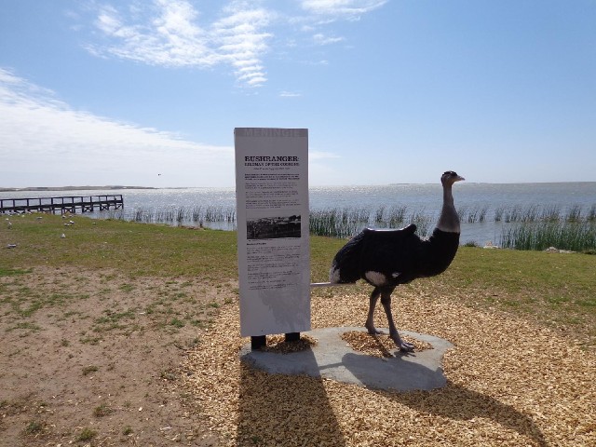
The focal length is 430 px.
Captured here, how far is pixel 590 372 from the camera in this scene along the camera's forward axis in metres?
5.34

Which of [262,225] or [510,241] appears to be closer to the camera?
[262,225]

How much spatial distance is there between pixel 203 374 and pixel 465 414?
2.99m

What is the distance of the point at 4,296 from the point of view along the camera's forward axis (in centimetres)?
846

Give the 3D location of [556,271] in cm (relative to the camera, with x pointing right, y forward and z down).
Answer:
(666, 1109, 124)

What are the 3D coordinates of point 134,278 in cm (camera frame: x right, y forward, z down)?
(-387, 1018, 131)

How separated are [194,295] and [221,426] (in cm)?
490

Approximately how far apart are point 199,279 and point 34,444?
21.0 feet

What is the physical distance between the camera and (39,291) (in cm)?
881

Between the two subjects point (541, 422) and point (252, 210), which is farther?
point (252, 210)

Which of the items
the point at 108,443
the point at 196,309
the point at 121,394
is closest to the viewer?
the point at 108,443

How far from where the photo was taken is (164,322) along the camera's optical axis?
7113 mm

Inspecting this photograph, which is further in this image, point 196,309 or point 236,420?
point 196,309

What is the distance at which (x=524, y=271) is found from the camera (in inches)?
438

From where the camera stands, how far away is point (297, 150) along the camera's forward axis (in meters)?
5.65

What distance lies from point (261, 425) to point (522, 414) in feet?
8.59

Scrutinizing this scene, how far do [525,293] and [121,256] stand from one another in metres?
10.9

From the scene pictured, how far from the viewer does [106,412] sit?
14.4ft

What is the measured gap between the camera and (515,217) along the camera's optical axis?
29578mm

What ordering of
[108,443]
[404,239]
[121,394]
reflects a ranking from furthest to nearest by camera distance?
[404,239] > [121,394] > [108,443]

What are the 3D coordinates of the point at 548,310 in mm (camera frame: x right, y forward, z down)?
(4605, 7891, 1598)

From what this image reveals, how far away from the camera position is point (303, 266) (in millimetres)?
5844

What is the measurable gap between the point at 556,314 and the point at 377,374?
176 inches
